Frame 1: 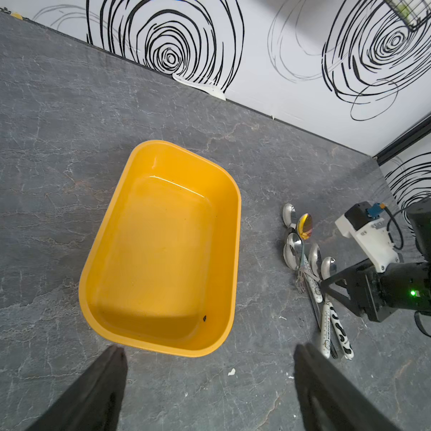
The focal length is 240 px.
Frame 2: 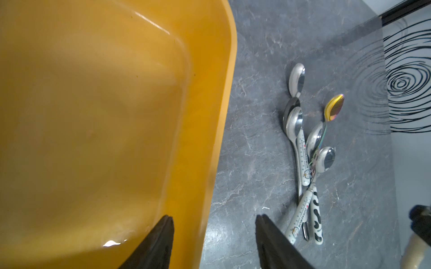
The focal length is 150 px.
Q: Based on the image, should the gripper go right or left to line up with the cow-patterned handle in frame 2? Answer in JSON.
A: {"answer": "right"}
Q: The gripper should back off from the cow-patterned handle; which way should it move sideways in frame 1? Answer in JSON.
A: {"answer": "left"}
